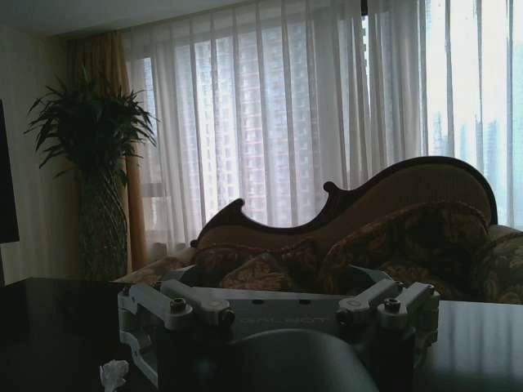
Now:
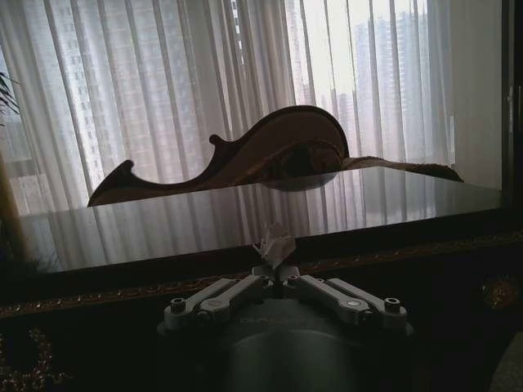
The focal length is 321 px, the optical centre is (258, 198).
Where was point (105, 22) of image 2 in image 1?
[237, 65]
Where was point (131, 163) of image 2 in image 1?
[242, 201]
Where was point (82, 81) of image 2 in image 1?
[211, 119]
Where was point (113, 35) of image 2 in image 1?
[242, 77]
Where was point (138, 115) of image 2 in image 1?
[256, 152]
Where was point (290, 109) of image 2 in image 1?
[422, 159]
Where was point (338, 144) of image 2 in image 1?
[484, 210]
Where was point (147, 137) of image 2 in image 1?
[262, 174]
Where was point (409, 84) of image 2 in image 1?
out of view
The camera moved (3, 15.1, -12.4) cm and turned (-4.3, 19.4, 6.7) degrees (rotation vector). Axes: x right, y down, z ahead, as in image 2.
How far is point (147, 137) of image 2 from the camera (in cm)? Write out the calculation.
Same point in image 1: (262, 174)
Lens distortion: small
Without the rotation = (262, 174) rotated by (4.3, -19.4, -6.7) degrees = (145, 154)
Parallax in y = 154 - 137 = 17 px
Pixels from centre = 154 - 198 = -44 px
Depth = (focal length * move down - pixels from centre * move ahead) / parallax = (321 * 15.1 - (-44) * (-12.4)) / 17 = (4847.1 - 545.6) / 17 = 4301.5 / 17 = 253.0 cm
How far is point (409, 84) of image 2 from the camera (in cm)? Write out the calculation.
Same point in image 1: out of view, so can't triangulate
Estimated depth: about 255.0 cm
